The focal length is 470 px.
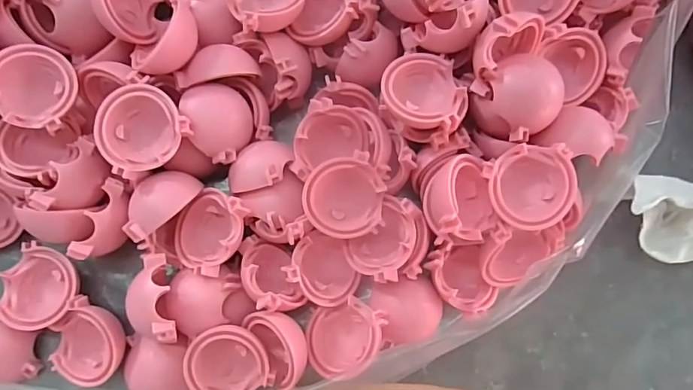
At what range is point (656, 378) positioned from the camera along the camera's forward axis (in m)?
0.191

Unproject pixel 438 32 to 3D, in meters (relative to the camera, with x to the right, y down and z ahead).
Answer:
(0.032, -0.057, 0.166)

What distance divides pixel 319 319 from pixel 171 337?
0.053 m

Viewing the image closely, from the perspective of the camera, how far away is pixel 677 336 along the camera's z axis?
19.4cm

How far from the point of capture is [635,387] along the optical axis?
190mm

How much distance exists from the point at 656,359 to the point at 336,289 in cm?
13.4

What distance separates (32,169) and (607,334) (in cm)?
23.2

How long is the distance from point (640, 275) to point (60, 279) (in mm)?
232

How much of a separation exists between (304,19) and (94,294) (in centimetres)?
13.8

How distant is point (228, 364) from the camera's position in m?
0.177

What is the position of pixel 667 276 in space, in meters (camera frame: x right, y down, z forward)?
(0.134, 0.034, 0.198)

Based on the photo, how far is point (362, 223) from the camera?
0.173 metres

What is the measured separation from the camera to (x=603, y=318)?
0.195 meters

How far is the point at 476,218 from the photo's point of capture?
17.1cm

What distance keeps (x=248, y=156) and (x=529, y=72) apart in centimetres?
10.5

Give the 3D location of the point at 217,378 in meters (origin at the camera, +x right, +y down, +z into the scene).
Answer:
(-0.047, 0.067, 0.174)

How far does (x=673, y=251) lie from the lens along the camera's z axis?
0.610ft

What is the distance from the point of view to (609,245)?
7.89 inches

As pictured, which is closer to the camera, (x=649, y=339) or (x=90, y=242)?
(x=90, y=242)
